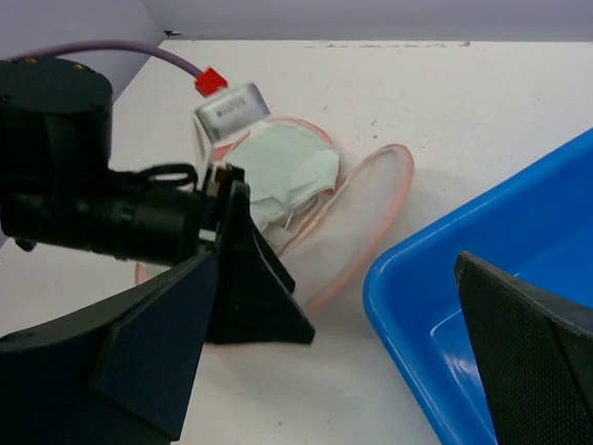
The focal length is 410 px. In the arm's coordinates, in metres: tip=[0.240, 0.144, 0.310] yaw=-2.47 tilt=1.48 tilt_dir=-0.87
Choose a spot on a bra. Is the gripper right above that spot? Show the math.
Bra: pixel (286, 172)
Going straight down, the gripper lands at: (401, 359)
Offset right in the image ≈ -0.135 m
Offset up in the image ≈ 0.251 m
Image right, in the arm's axes = (cos(yaw), sin(yaw)) = (cos(-2.47), sin(-2.47)) = (-0.783, -0.622)
Image up, in the arm's axes = (-sin(yaw), cos(yaw)) = (0.622, -0.783)
Move = offset right × image right + offset up × image up = -0.135 × (-0.783, -0.622) + 0.251 × (0.622, -0.783) = (0.262, -0.113) m
Target = tip + move = (0.240, 0.144) + (0.262, -0.113) = (0.502, 0.031) m
Distance to move = √(0.262² + (-0.113)²) = 0.285 m
Lined up (within 0.02 m)? 0.285 ≥ 0.02, so no
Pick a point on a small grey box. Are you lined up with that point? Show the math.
Small grey box: pixel (233, 110)
Going straight down, the gripper lands at: (401, 359)
Offset right in the image ≈ -0.075 m
Offset up in the image ≈ 0.123 m
Image right, in the arm's axes = (cos(yaw), sin(yaw)) = (cos(-2.47), sin(-2.47)) = (-0.783, -0.622)
Image up, in the arm's axes = (-sin(yaw), cos(yaw)) = (0.622, -0.783)
Move = offset right × image right + offset up × image up = -0.075 × (-0.783, -0.622) + 0.123 × (0.622, -0.783) = (0.135, -0.050) m
Target = tip + move = (0.240, 0.144) + (0.135, -0.050) = (0.375, 0.094) m
Distance to move = √(0.135² + (-0.050)²) = 0.144 m
Lined up (within 0.02 m)? 0.144 ≥ 0.02, so no
